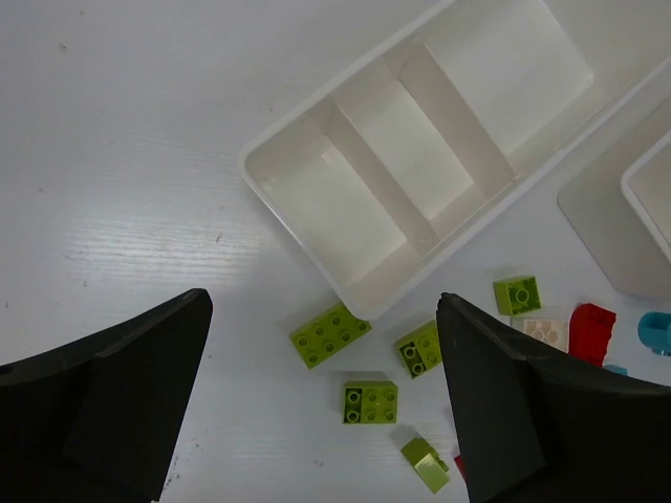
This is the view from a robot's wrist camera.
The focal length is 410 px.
Scanning the photo from right to left, which object comes up first: the small green lego at (333, 329) or the green cube at (518, 296)? The green cube
Which way should a virtual pan shift the view, right or left, so that the green cube at (518, 296) drifts toward the centre? Right
Relative to the wider green lego at (420, 455), which way, left or right in the camera view, is the gripper's sideways misalignment? Left
